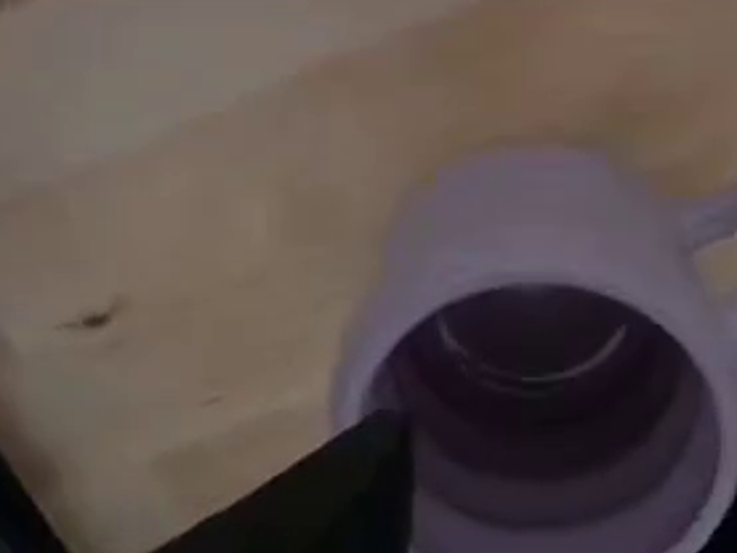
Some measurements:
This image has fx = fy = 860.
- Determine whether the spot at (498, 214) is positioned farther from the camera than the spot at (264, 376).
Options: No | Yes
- No
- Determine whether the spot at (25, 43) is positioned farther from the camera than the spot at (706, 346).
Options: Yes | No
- Yes
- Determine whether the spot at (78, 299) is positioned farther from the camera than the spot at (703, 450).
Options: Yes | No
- Yes
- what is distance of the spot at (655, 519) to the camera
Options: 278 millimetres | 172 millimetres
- 172 millimetres
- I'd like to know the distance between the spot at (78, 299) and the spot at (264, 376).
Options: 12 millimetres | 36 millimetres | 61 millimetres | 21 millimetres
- 61 millimetres
